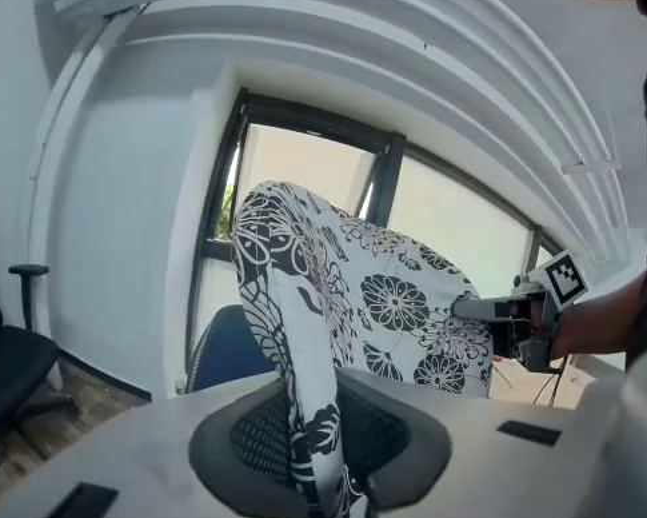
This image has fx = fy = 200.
Work out how far the fabric at pixel (314,435) is from the camera's viewpoint. I need it in cm.
7.7
Estimate, in the real 3D scene, the distance from the point at (312,399) to the fabric at pixel (314,435). I need it in cm.
1.9
At what distance from the camera does the point at (386,422) appear? I need it in cm.
6.4
Work out how far the point at (488,317) is from the point at (318,377). I need it in cm.
25.7
Compare the depth of the point at (304,363) and the point at (488,317); which is closer to the camera?
point at (304,363)
